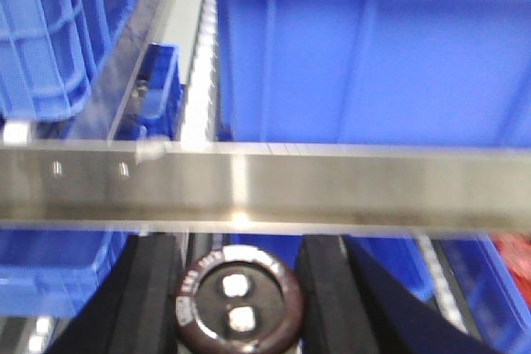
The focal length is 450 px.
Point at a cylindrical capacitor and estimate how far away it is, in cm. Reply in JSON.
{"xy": [239, 302], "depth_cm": 9.3}
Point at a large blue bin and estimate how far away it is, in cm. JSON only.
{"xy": [359, 41], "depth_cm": 32.2}
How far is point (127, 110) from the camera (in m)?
0.485
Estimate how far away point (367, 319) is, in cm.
8.5
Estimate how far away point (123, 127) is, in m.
0.469
